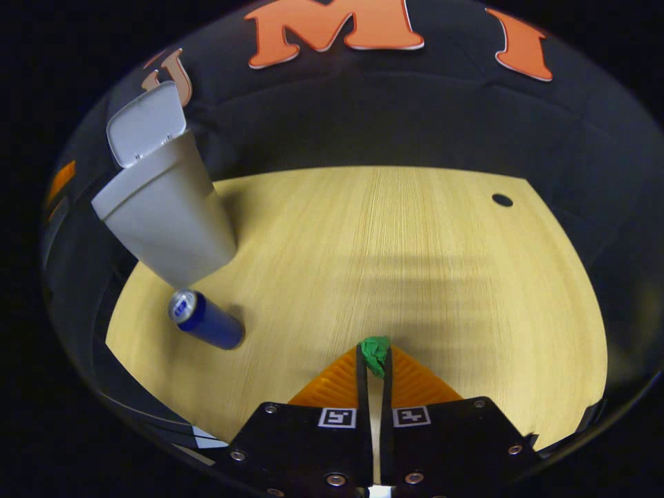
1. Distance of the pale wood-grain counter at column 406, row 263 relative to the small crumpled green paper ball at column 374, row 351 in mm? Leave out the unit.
161
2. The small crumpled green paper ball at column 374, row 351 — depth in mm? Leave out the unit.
126
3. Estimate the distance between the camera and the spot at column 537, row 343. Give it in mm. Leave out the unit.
147
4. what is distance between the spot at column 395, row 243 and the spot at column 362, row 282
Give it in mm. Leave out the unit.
77
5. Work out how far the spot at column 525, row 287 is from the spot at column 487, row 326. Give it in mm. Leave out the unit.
90
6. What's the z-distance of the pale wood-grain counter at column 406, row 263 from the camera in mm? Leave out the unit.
262
